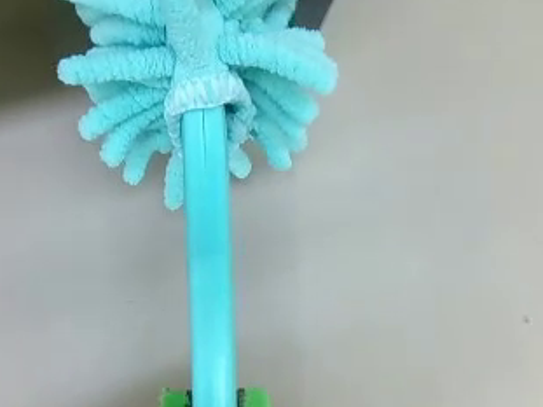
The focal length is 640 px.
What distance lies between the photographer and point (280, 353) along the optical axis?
23.7 cm

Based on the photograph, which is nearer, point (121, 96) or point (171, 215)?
point (121, 96)

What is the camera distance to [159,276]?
9.39 inches

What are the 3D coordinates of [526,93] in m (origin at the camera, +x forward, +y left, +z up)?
(0.256, -0.110, 0.047)

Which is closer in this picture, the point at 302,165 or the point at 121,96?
the point at 121,96

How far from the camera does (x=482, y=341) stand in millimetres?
241

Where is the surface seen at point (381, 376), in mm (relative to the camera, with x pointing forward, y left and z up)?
(238, -44, -65)

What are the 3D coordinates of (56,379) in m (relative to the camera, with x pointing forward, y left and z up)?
(0.231, 0.082, -0.069)

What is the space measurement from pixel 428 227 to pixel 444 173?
23 millimetres

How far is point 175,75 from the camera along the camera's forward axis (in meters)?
0.127

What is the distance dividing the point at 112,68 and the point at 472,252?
0.553 ft

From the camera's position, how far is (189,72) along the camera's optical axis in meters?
0.126

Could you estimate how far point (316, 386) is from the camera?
23.6 cm

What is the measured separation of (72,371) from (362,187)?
13.3 centimetres

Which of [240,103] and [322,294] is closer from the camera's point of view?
[240,103]

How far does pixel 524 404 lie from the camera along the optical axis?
239mm

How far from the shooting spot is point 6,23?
0.824 feet

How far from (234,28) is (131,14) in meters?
0.022

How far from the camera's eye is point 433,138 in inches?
9.89

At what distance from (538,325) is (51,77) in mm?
224

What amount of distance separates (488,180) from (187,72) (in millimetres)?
163
